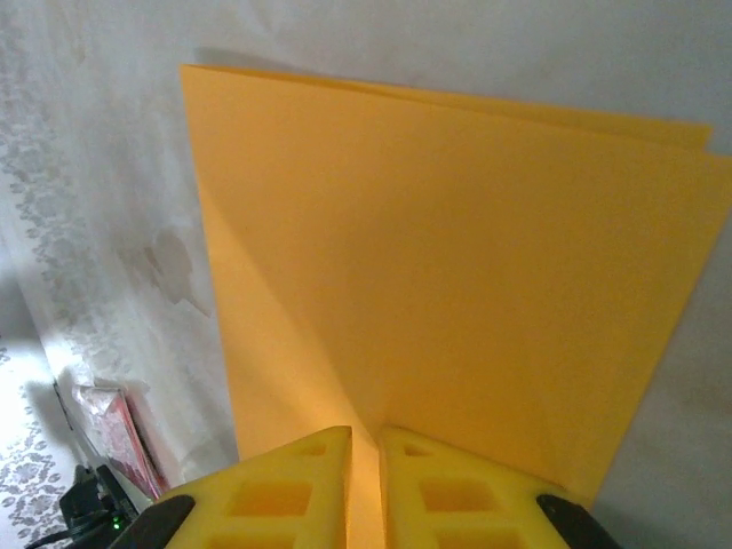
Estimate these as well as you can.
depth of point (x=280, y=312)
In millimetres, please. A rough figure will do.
102 millimeters
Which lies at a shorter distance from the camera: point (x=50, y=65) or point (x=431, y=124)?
point (x=431, y=124)
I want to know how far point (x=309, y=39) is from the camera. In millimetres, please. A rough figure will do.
73 millimeters
